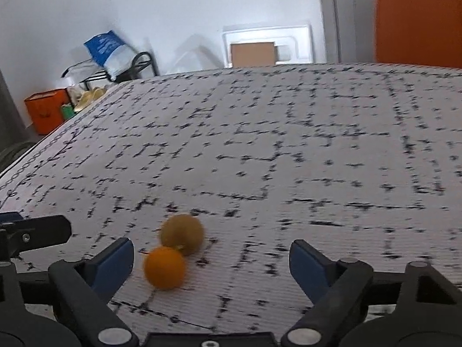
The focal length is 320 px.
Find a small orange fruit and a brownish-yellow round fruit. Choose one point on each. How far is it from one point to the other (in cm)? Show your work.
Small orange fruit: at (165, 267), depth ~ 17.2 cm
Brownish-yellow round fruit: at (182, 233), depth ~ 18.8 cm
Gap in the image plane ~ 1.9 cm
Depth gap = 18.8 - 17.2 = 1.6 cm
Total distance = sqrt(gap in the image plane**2 + depth gap**2) = sqrt(1.9**2 + 1.6**2) = 2.5 cm
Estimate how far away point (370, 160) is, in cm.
22.7
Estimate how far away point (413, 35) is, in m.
0.49
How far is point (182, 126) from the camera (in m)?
0.34
